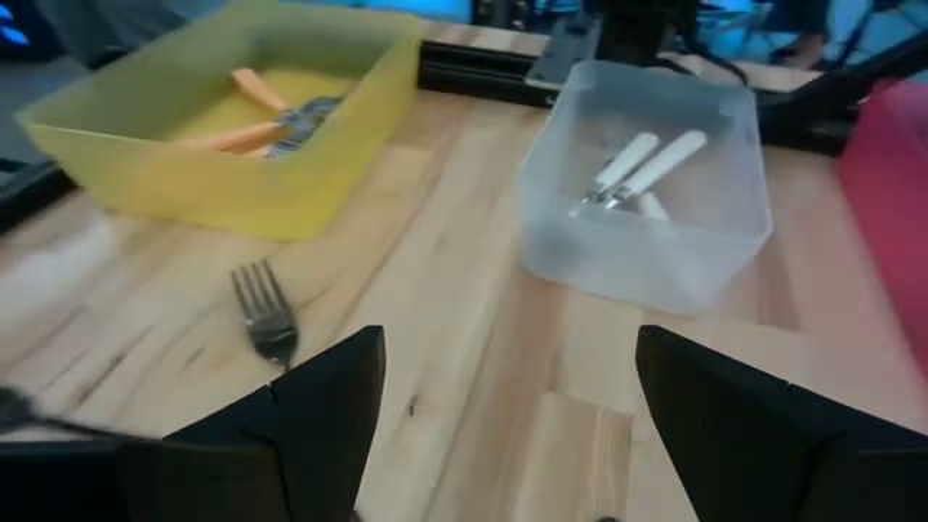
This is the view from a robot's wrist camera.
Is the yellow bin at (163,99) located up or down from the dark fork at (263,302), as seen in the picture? up
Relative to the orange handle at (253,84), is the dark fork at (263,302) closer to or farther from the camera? closer
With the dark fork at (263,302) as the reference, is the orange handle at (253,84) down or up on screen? up
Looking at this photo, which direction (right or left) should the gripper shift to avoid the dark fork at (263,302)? right
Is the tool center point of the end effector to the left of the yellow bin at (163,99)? no
